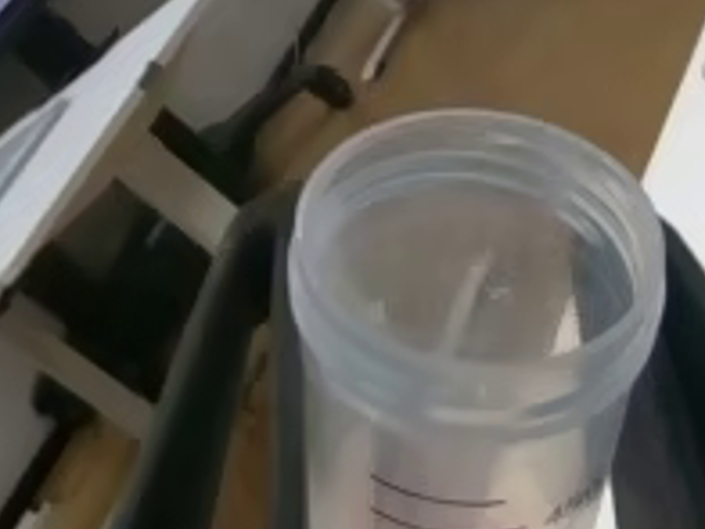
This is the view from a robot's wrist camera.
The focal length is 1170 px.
From where this photo was taken, how far away is pixel (235,188) (meters)? No need to be exact. Return JSON.
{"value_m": 3.3}
closer one? pixel (570,77) / pixel (174,239)
Return JSON.
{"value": "pixel (570,77)"}
What distance separates pixel (95,44) from the camera (meters)? No need to be exact. Return JSON.
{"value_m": 3.3}
What depth does the camera see pixel (109,260) at (meters)? No need to be exact. Return JSON.
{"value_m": 3.1}
